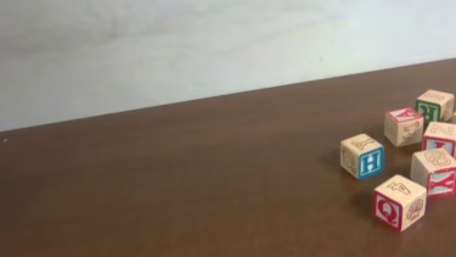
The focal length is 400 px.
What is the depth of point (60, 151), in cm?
55.4
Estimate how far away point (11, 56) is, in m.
0.589
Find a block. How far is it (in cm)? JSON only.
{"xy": [399, 195], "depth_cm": 32.2}
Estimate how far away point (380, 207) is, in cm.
33.7
